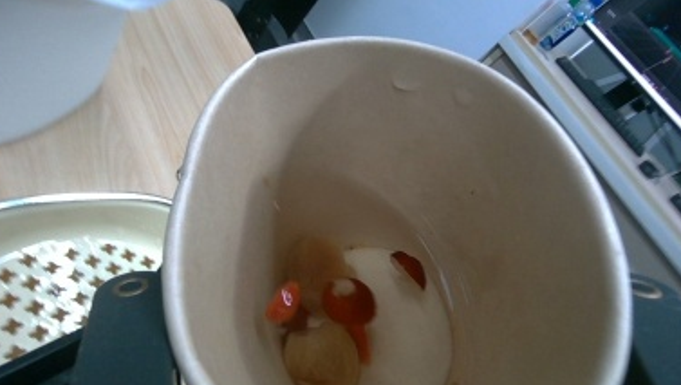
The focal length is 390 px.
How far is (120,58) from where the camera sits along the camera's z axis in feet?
1.393

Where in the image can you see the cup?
(448, 150)

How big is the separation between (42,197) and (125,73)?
281mm

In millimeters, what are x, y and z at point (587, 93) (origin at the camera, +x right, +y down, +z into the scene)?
(857, -346, 1379)

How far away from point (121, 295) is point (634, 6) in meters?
1.826

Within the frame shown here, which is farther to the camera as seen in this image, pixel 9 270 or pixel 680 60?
pixel 680 60

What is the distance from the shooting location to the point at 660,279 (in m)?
1.102

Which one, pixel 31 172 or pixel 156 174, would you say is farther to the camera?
pixel 156 174

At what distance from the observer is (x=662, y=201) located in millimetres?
1158

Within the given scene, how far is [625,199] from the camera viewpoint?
110.6 centimetres

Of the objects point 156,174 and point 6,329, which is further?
point 156,174

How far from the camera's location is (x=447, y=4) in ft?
4.545

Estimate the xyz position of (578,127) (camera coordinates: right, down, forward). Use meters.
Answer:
(0.695, -0.191, 1.162)

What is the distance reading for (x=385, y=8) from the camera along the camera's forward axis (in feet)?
5.086

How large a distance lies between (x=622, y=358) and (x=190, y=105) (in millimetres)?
467

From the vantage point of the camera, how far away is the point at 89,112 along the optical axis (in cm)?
36.8

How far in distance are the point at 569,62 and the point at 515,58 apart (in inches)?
13.21

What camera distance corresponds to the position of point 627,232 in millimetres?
1129
